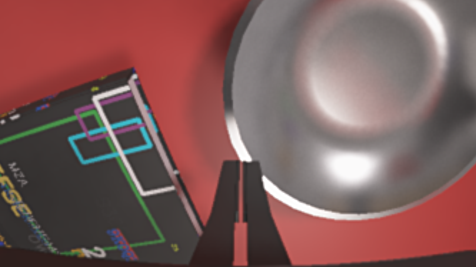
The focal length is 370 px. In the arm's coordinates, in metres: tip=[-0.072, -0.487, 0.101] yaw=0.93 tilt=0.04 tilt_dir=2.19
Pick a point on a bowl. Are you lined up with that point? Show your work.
Bowl: pixel (370, 72)
Going straight down, the gripper lands at: (240, 141)
Offset right in the picture ~ 0.050 m
Offset up in the picture ~ 0.018 m
Picture right, in the arm's axes = (cos(yaw), sin(yaw)) = (cos(0.93), sin(0.93)) = (0.598, 0.802)
Picture up, in the arm's axes = (-sin(yaw), cos(yaw)) = (-0.802, 0.598)
Move = offset right * picture right + offset up * picture up = 0.050 * (0.598, 0.802) + 0.018 * (-0.802, 0.598) = (0.015, 0.051) m
Target = tip + move = (-0.072, -0.487) + (0.015, 0.051) = (-0.057, -0.436) m
Length of the move = sqrt(0.015**2 + 0.051**2) = 0.053 m
Lined up (within 0.02 m)? 0.053 >= 0.02, so no
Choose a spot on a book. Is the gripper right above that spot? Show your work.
Book: pixel (42, 186)
Going straight down, the gripper lands at: (240, 141)
Offset right in the picture ~ -0.091 m
Offset up in the picture ~ -0.032 m
Picture right, in the arm's axes = (cos(yaw), sin(yaw)) = (cos(0.93), sin(0.93)) = (0.598, 0.802)
Picture up, in the arm's axes = (-sin(yaw), cos(yaw)) = (-0.802, 0.598)
Move = offset right * picture right + offset up * picture up = -0.091 * (0.598, 0.802) + (-0.032) * (-0.802, 0.598) = (-0.029, -0.092) m
Target = tip + move = (-0.072, -0.487) + (-0.029, -0.092) = (-0.101, -0.579) m
Length of the move = sqrt((-0.029)**2 + (-0.092)**2) = 0.096 m
Lined up (within 0.02 m)? 0.096 >= 0.02, so no
